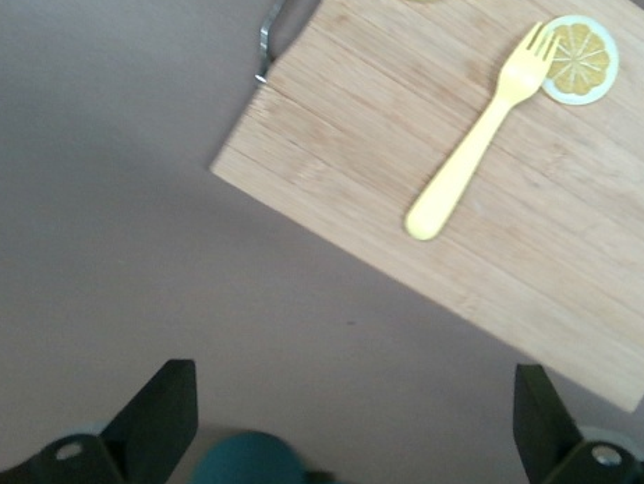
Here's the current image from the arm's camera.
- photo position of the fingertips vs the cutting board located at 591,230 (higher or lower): Lower.
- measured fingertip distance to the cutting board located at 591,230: 25 centimeters.
